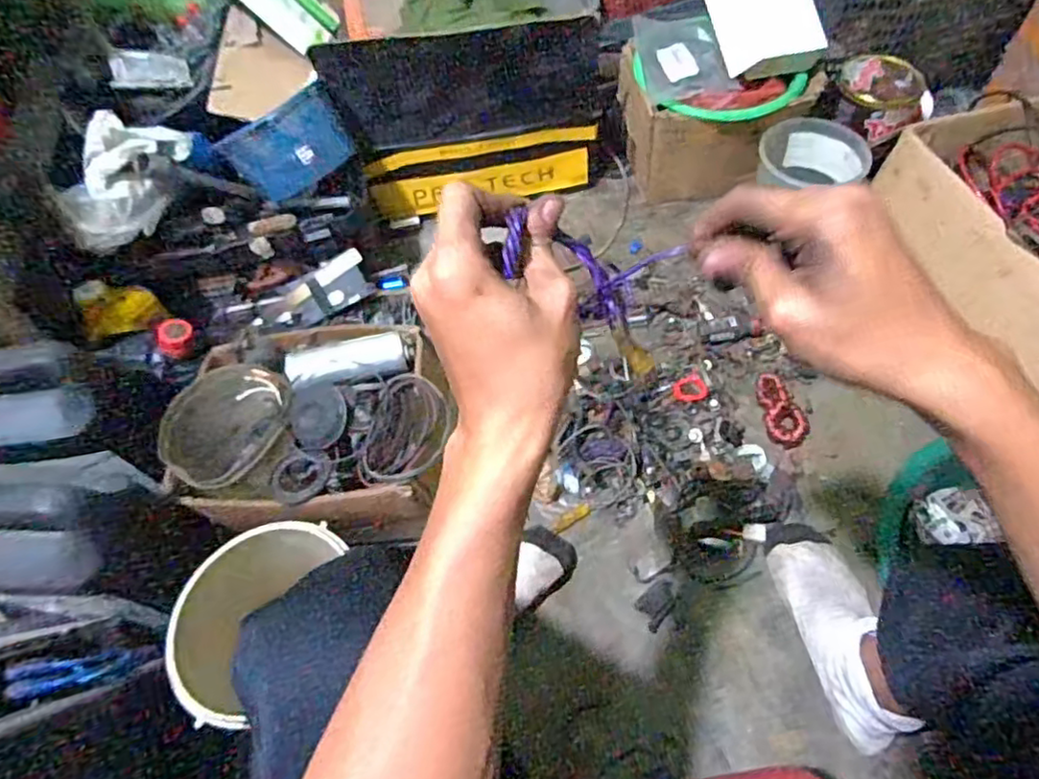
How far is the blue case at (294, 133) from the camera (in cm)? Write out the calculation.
Edges: (240, 177), (340, 114)
True span ≈ 16.7 cm
Span in pixels = √((340 − 240)² + (177 − 114)²) = 118 px
Focal length ≈ 640 px
Depth = focal length × true span ÷ span in pixels = 640 × 16.7 ÷ 118 = 90.6 cm
